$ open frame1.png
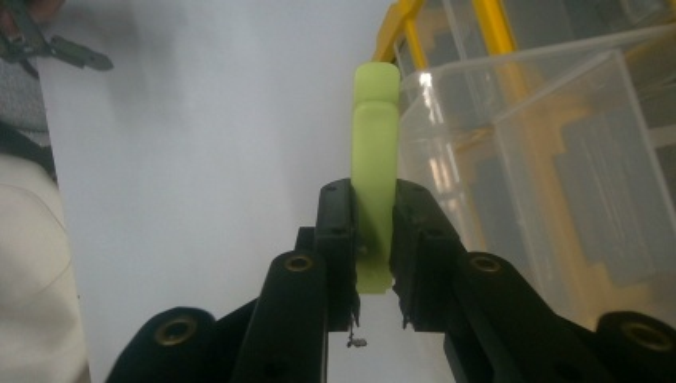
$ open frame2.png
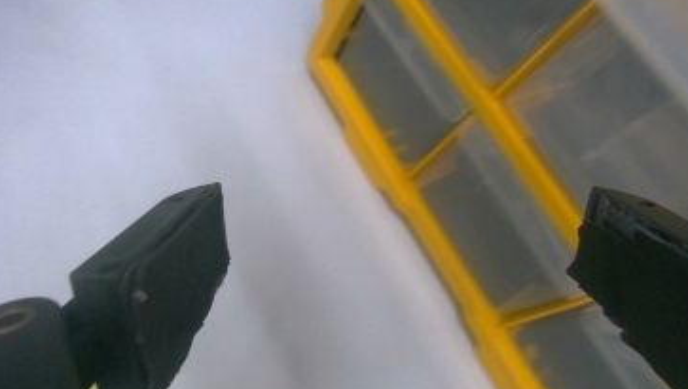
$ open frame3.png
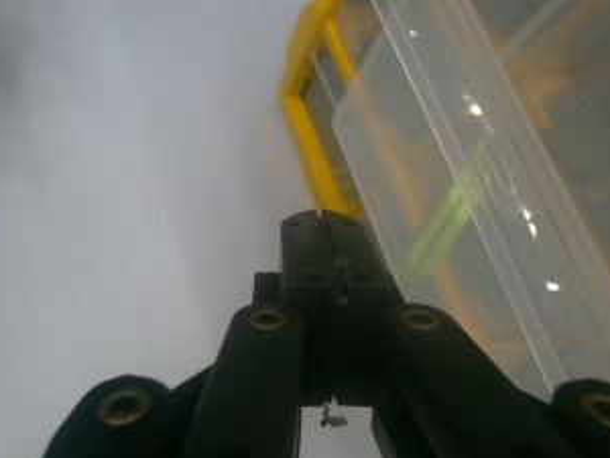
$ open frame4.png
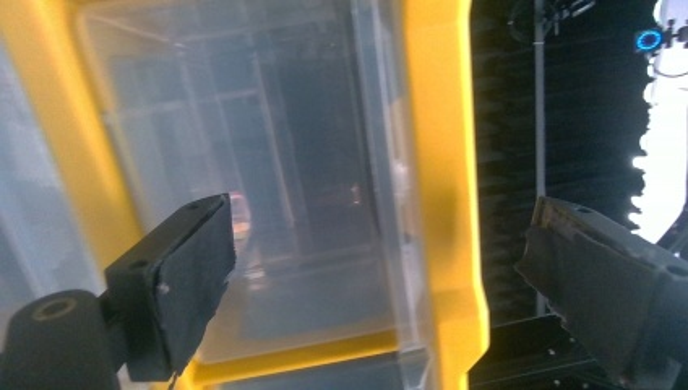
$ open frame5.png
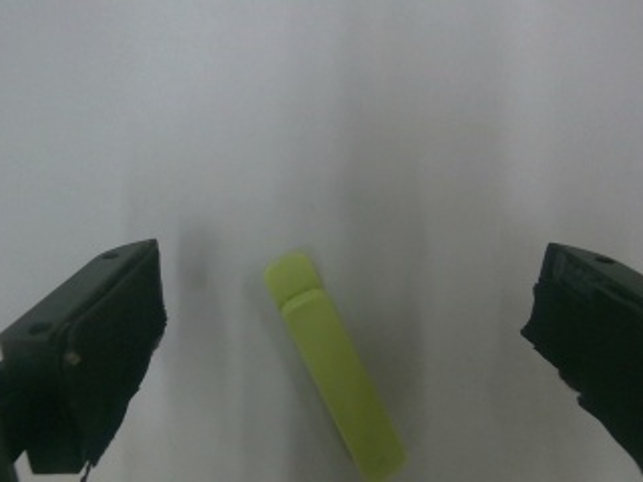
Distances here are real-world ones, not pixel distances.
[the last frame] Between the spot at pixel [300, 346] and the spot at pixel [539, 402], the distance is 81 millimetres.
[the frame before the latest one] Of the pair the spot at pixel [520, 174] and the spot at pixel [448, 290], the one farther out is the spot at pixel [520, 174].
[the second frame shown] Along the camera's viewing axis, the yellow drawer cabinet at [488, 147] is 240 millimetres out.
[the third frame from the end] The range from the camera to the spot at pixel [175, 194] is 368 millimetres.
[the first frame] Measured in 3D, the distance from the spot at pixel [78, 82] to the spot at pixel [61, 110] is 36 millimetres.
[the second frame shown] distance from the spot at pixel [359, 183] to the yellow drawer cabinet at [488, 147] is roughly 111 millimetres
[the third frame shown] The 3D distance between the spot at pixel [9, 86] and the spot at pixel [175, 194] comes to 168 millimetres.
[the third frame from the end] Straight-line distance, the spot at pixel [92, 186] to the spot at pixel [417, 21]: 270 millimetres.
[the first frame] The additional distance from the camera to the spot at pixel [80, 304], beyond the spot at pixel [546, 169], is 152 millimetres.
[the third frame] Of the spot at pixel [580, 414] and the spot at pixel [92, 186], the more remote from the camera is the spot at pixel [92, 186].
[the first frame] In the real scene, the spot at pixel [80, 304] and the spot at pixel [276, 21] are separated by 370 millimetres, point to point.
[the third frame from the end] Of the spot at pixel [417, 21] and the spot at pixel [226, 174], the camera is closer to the spot at pixel [417, 21].
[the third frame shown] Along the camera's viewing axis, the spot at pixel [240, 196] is 385 millimetres out.
